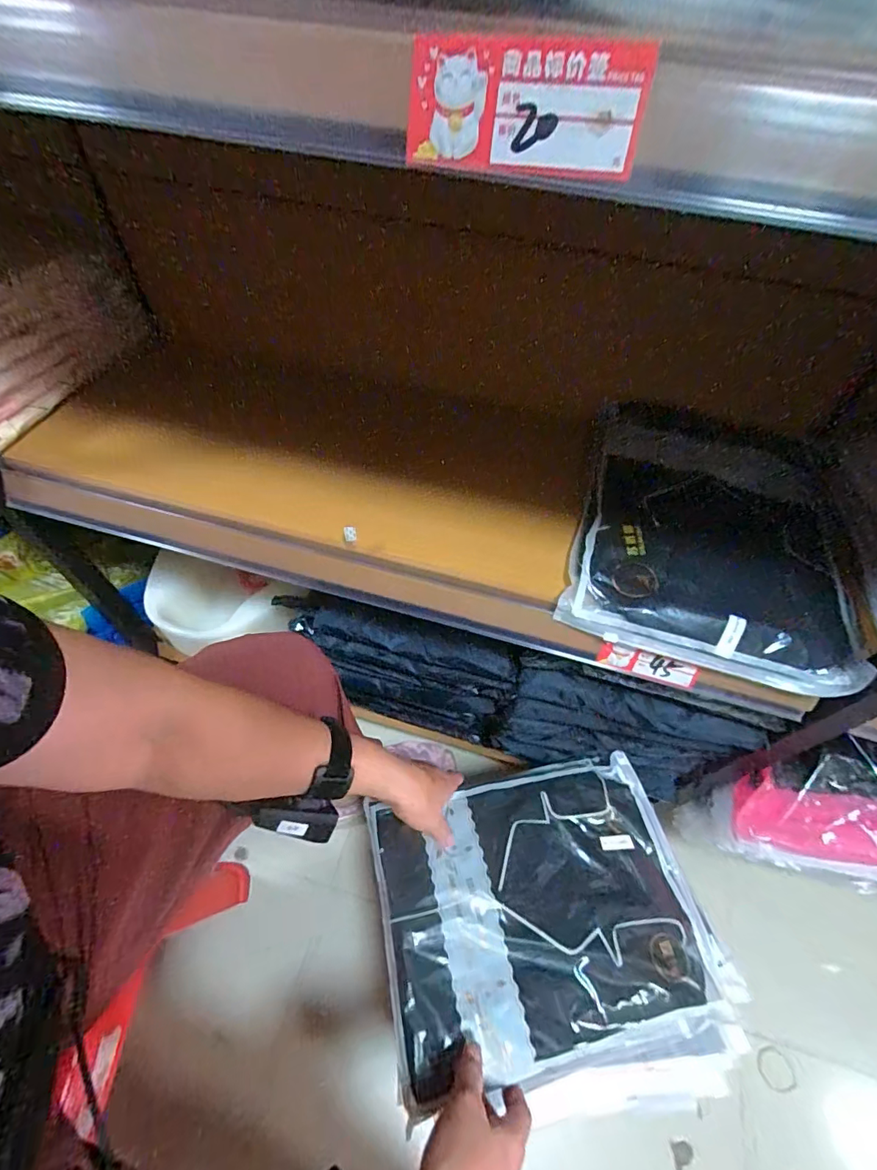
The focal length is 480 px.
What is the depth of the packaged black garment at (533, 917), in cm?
50.8
